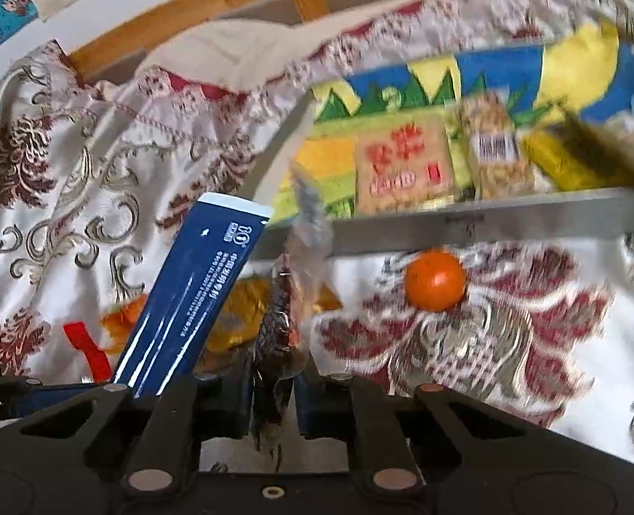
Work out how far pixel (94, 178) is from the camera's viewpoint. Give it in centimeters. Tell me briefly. Pixel (94, 178) appears at a camera distance of 45.2 cm.
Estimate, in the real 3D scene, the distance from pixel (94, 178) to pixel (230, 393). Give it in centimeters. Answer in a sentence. Pixel (230, 393) lies at a distance from pixel (94, 178) of about 45.5 cm.
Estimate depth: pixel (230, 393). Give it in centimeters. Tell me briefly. The distance from the camera to pixel (230, 393) is 9.4 cm.
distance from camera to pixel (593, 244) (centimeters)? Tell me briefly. Pixel (593, 244) appears at a camera distance of 20.6 cm.
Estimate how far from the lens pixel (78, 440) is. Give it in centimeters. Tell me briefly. The picture puts pixel (78, 440) at a depth of 5.9 cm.
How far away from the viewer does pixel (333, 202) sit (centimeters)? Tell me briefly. Measured from the camera, pixel (333, 202) is 33.8 cm away.
